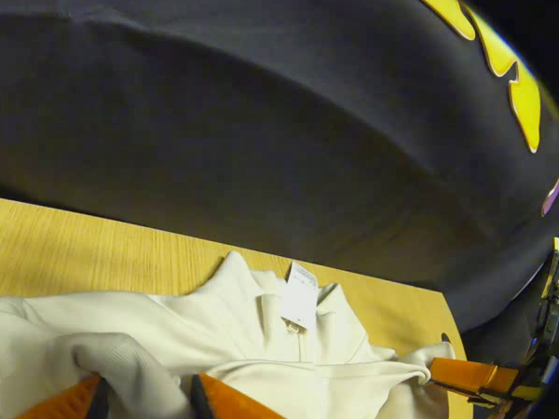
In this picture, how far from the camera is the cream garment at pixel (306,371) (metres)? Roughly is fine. Approx. 0.20 metres.
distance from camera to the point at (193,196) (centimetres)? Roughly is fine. Approx. 25 centimetres.
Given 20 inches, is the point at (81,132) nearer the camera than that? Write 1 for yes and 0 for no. 1
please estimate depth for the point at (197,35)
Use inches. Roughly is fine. Approx. 6 inches.
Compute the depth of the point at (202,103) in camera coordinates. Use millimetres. Approx. 198 millimetres.
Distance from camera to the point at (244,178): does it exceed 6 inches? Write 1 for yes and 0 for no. 1
